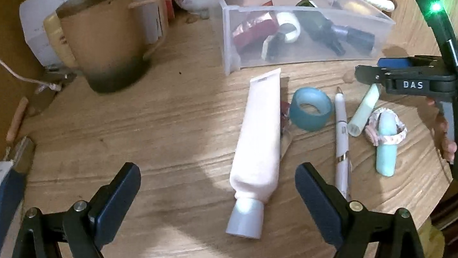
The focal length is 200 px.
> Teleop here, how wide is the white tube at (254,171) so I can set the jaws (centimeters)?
3.1
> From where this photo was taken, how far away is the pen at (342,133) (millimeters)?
144
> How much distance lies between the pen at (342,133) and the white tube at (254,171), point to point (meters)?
0.087
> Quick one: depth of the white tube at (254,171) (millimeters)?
123
